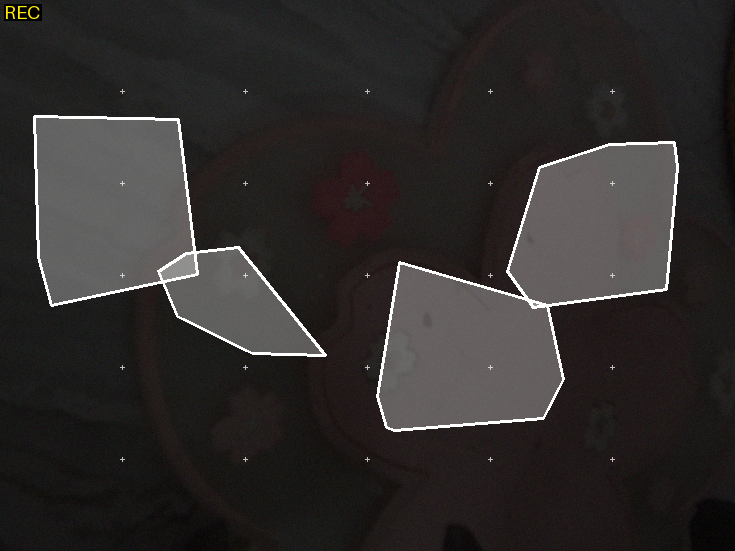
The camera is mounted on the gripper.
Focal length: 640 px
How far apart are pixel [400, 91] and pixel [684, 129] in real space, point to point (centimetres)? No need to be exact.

The distance separating pixel [400, 91] and pixel [684, 129] is roughly 8 centimetres.

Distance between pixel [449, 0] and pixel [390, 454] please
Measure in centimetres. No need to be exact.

From pixel [449, 0] to pixel [390, 454] it is 8 centimetres.

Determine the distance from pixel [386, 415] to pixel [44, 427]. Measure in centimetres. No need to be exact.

A string stretched from pixel [386, 415] to pixel [44, 427] would measure 5 centimetres.

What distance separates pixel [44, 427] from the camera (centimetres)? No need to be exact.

Looking through the camera, pixel [44, 427] is about 9 centimetres away.

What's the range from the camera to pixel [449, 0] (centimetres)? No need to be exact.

Seen from the camera, pixel [449, 0] lies at a depth of 11 centimetres.

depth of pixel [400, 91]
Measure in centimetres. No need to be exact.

The picture puts pixel [400, 91] at a depth of 11 centimetres.

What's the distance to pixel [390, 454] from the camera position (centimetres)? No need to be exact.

In camera coordinates, pixel [390, 454] has a depth of 12 centimetres.

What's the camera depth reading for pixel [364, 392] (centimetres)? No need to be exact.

From the viewpoint of this photo, pixel [364, 392] is 11 centimetres away.

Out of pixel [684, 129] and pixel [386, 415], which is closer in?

Depth-wise, of pixel [684, 129] and pixel [386, 415], the nearer is pixel [386, 415].

